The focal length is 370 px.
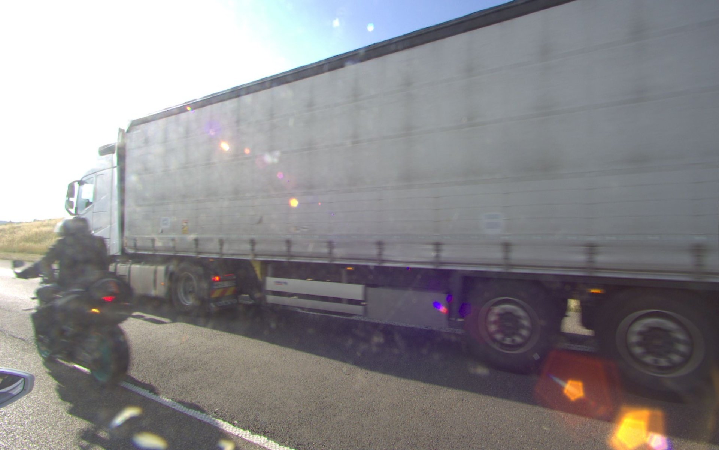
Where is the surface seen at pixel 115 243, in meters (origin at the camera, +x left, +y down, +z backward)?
(2.38, 0.11, -3.59)

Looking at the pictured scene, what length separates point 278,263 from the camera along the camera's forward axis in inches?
249

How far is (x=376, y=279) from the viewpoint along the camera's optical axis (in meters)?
5.20

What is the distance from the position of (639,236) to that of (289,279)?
4773 millimetres

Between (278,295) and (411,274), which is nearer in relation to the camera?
(411,274)

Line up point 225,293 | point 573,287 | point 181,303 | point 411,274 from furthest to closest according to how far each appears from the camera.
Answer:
point 181,303 > point 225,293 > point 411,274 > point 573,287

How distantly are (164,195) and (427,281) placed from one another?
555cm

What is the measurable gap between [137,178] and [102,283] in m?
5.26

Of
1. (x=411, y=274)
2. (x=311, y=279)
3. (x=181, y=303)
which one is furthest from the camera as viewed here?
(x=181, y=303)

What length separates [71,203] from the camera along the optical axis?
893 centimetres

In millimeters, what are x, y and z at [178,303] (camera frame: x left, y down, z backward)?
(4033, 1530, -8170)

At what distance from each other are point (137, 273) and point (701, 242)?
505cm

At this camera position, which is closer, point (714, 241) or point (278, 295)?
point (714, 241)

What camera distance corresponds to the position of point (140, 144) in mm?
7871

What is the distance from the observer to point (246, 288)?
6.96m

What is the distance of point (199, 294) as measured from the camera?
7052mm

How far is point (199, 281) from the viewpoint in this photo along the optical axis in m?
7.07

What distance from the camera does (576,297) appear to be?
3902 mm

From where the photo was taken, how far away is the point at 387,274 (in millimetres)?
5088

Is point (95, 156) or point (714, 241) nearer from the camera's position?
point (714, 241)

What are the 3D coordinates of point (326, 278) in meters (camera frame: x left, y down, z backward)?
(0.53, 0.71, -5.83)

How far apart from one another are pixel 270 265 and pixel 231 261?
219cm

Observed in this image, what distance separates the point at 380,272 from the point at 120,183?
6848 millimetres
